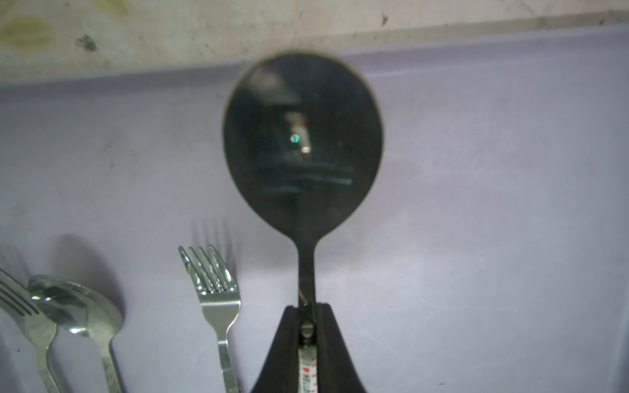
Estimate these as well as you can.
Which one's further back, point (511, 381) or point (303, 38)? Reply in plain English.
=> As for point (511, 381) and point (303, 38), the farther away is point (511, 381).
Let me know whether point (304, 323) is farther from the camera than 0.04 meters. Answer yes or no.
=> Yes
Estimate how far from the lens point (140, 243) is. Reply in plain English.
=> The depth of point (140, 243) is 0.123 meters.
